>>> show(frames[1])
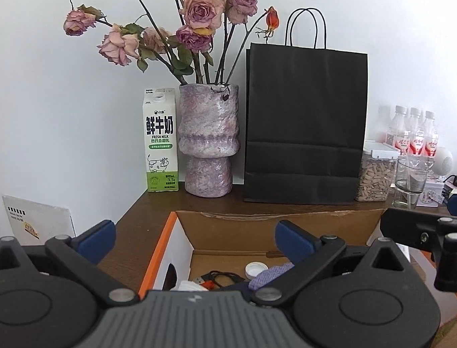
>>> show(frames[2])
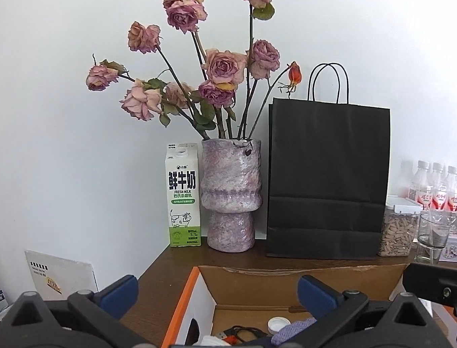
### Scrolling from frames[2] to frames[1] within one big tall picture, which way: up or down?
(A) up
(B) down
B

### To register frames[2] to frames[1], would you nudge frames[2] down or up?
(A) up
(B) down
A

